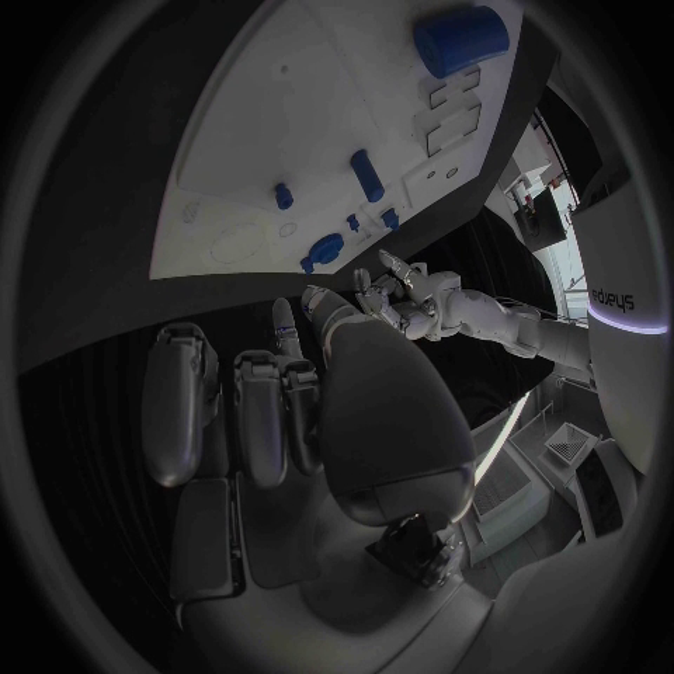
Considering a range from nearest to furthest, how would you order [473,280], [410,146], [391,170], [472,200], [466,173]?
[410,146], [391,170], [466,173], [472,200], [473,280]

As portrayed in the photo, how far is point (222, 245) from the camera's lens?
0.174 m

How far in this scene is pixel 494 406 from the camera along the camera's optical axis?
0.940 meters

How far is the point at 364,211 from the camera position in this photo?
250mm

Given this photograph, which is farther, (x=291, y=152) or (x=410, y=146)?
(x=410, y=146)

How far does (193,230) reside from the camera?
13.1 cm

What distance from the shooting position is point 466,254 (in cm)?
108.4

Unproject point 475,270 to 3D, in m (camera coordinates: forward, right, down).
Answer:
(1.076, 1.009, -0.373)

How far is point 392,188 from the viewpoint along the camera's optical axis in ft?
0.732

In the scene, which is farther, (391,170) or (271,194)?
(391,170)

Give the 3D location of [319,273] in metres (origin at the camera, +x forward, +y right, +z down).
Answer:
(0.419, -0.029, -0.115)

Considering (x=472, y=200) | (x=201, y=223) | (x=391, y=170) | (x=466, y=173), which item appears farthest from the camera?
(x=472, y=200)

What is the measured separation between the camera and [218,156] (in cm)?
8.1

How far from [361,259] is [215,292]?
36.1 cm

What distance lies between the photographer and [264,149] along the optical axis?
0.095 meters

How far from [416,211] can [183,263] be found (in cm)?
39.1

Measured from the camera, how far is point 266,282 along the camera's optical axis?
1.073 ft

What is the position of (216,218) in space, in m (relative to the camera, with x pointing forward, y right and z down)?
(0.138, -0.104, -0.085)

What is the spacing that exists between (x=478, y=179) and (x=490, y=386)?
1112 mm

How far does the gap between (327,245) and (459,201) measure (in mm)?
376

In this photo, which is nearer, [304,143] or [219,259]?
[304,143]

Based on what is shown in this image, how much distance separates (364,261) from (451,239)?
3.313 ft

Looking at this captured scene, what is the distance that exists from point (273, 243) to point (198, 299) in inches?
5.48
